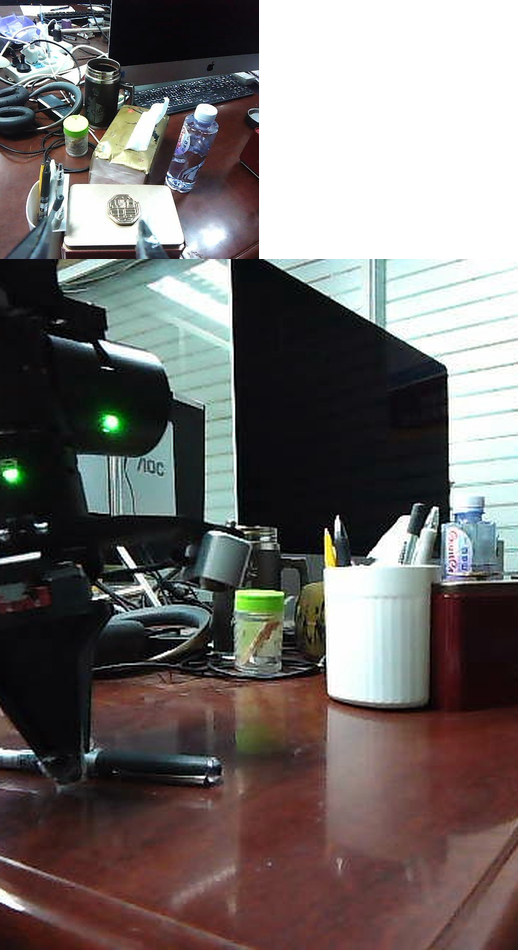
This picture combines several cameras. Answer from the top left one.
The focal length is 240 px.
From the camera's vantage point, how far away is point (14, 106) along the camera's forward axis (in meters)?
0.560

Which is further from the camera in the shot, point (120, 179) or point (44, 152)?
point (44, 152)

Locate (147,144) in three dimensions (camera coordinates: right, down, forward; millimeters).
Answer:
(30, 25, 412)

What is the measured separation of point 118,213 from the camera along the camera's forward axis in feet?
1.061

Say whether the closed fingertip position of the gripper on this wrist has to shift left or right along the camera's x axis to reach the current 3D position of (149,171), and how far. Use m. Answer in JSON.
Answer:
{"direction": "right", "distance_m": 0.047}

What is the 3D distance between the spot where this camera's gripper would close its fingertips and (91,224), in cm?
23.5

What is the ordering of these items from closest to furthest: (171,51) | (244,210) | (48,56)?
(244,210), (171,51), (48,56)

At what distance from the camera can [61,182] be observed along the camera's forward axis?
1.101 feet

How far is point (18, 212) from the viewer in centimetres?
40.5

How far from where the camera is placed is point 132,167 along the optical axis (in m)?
0.404

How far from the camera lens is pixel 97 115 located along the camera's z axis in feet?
1.896

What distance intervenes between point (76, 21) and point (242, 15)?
771 mm

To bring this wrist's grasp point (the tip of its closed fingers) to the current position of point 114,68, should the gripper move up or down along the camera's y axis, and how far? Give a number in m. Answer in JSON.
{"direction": "up", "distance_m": 0.177}

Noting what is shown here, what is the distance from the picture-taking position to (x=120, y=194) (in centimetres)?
34.7

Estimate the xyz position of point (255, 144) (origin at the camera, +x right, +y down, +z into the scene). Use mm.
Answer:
(258, 31, 523)

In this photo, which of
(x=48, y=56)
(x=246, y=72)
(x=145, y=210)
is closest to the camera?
(x=145, y=210)

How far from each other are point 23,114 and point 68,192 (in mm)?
287

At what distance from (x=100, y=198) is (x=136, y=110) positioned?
238 millimetres

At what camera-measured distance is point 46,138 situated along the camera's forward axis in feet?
1.811

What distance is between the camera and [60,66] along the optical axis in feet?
2.556

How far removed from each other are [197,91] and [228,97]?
0.099 m

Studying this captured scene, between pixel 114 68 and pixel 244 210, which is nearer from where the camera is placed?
pixel 244 210

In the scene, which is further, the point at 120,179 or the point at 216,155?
the point at 216,155

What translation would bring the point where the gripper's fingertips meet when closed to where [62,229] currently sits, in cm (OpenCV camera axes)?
(-6.6, 8.3, 19.7)

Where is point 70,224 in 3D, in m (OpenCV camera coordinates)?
(-0.075, 0.120, 0.309)

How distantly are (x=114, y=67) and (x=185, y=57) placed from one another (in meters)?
0.224

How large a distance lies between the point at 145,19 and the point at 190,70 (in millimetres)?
224
